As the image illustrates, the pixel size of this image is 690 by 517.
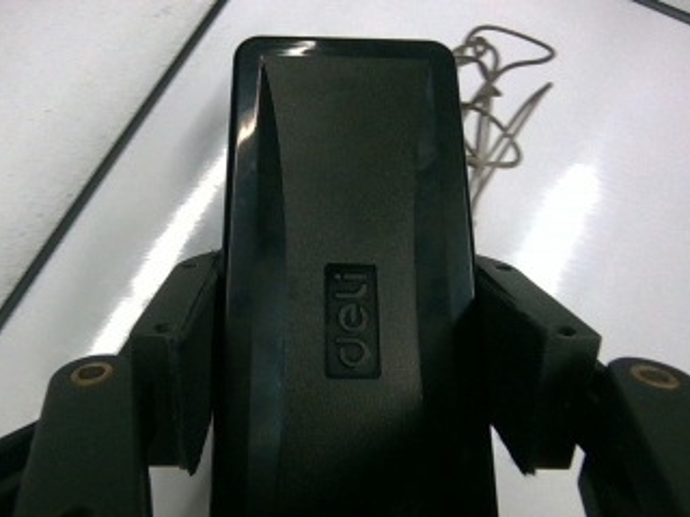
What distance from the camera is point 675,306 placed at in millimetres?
129

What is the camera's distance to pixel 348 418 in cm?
7.3

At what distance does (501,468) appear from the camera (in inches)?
4.22

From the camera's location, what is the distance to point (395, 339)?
78 millimetres

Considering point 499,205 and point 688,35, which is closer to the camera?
point 499,205

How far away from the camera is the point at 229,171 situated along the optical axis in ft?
0.28

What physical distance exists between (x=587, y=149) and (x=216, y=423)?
4.86 inches

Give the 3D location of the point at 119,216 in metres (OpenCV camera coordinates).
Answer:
(-0.059, -0.011, 0.117)

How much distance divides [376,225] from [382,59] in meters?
0.03

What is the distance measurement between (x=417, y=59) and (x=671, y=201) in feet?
0.30

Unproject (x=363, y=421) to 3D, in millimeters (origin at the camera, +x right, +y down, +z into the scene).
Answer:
(3, 25, 73)

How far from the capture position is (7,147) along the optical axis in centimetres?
12.0

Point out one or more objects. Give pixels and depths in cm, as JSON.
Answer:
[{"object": "black eraser block", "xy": [343, 281], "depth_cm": 7.9}, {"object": "dark scribble", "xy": [490, 119], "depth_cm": 13.6}]

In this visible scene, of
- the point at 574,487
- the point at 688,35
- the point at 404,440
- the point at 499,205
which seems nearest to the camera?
the point at 404,440

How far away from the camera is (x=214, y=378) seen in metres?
0.08

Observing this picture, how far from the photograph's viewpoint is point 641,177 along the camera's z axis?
0.451 feet

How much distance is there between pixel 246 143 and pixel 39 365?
0.07 meters

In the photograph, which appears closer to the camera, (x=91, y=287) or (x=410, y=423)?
(x=410, y=423)
